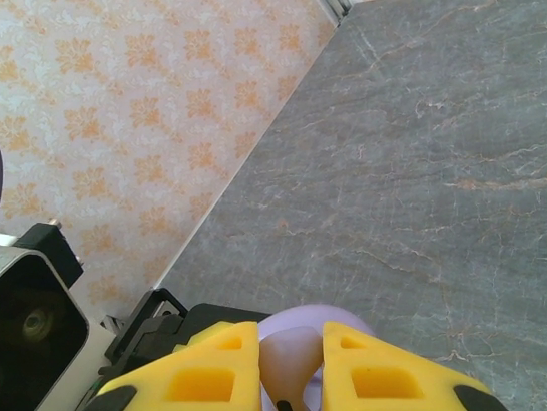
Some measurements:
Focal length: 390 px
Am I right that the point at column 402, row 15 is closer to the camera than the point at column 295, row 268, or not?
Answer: No
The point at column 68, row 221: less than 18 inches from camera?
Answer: No
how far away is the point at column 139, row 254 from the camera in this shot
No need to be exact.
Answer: About 28 inches
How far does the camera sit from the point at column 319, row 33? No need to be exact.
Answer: About 31 inches
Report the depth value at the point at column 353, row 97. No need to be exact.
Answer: About 23 inches
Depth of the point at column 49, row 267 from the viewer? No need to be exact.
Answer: About 5 inches
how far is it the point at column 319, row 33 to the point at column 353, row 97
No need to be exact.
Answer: About 11 inches
